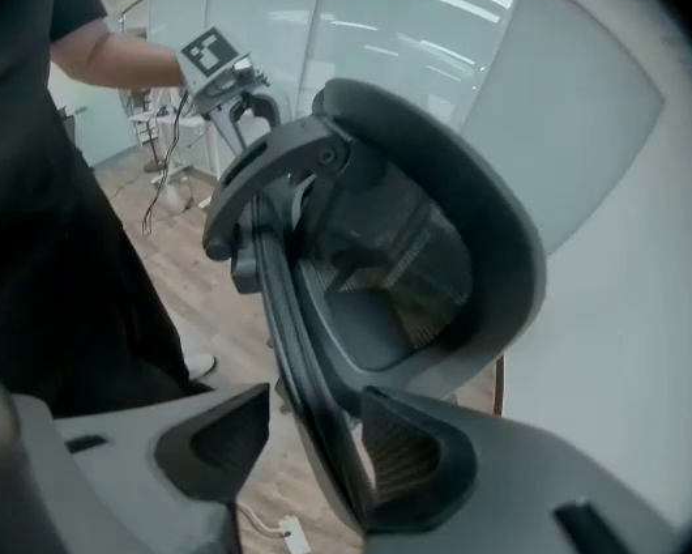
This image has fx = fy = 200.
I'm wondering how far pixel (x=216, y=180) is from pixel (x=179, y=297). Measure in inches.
Approx. 58.5 in.
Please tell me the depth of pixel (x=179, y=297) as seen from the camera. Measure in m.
Approx. 1.058 m.
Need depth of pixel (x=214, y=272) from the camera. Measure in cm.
Approx. 125.5 cm.
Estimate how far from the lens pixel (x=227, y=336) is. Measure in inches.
Approx. 40.7 in.
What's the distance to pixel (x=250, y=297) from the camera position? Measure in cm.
Approx. 123.3 cm.
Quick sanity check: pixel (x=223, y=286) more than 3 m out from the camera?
No.
